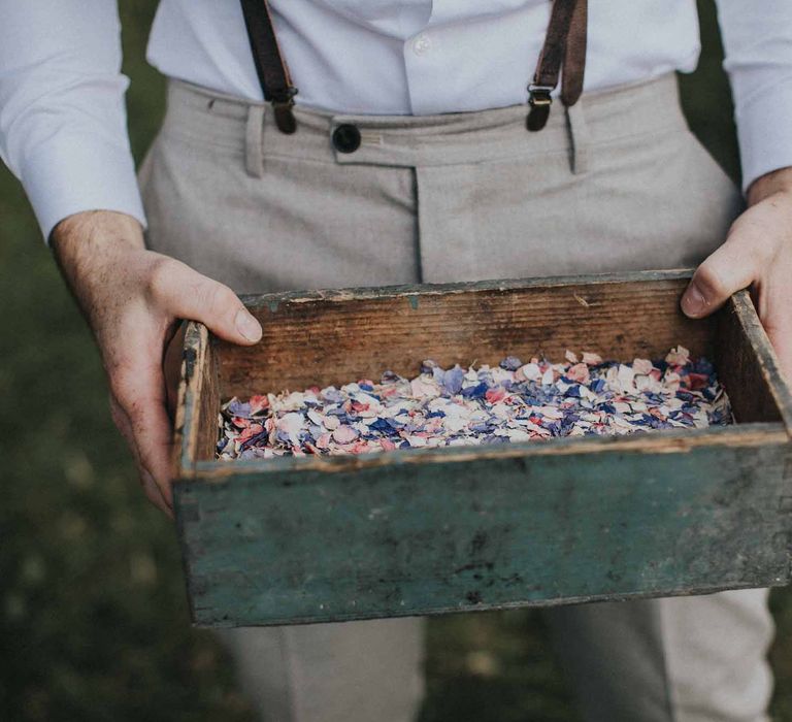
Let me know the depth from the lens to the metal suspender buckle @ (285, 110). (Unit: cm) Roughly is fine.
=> ~121 centimeters
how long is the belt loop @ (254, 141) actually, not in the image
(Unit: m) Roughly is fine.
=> ~0.06 meters
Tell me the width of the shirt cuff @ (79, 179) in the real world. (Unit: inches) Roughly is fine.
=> ~4 inches
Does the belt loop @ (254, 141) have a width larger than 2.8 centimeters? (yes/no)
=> No
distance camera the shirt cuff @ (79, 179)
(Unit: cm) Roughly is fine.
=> ~125 centimeters
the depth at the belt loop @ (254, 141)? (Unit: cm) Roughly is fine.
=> ~123 centimeters
